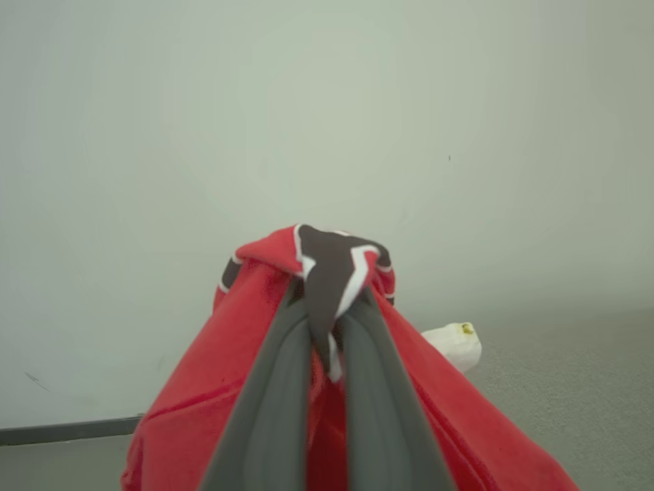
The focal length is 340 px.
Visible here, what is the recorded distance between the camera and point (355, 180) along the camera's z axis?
1.971ft

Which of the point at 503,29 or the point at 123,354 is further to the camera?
the point at 123,354

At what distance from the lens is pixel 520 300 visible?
0.776 metres

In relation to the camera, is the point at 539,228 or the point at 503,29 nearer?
the point at 503,29

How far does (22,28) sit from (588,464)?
863mm

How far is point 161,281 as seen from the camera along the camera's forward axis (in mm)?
617

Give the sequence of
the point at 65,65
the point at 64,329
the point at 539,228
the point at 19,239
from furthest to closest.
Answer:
1. the point at 539,228
2. the point at 64,329
3. the point at 19,239
4. the point at 65,65

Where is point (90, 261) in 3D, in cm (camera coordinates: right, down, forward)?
(-42.1, 2.8, 57.9)

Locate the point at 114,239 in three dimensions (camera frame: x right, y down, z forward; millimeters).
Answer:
(-371, -10, 572)

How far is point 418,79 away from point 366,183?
184 mm

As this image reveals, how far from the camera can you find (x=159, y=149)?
0.527 metres

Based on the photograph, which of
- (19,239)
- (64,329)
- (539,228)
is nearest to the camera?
(19,239)

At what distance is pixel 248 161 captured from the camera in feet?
1.831

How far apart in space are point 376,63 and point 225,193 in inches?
12.63

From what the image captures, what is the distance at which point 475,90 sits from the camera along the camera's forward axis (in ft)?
1.880

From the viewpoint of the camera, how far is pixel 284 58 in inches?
19.94

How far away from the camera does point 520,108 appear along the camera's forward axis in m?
0.599

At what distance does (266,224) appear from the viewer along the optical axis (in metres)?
0.604

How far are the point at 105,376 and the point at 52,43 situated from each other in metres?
0.609

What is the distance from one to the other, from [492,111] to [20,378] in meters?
1.039

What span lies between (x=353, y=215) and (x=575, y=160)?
17.41 inches

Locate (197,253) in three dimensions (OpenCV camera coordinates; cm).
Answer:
(-23.6, 1.4, 60.8)

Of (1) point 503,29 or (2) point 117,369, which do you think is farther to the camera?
(2) point 117,369
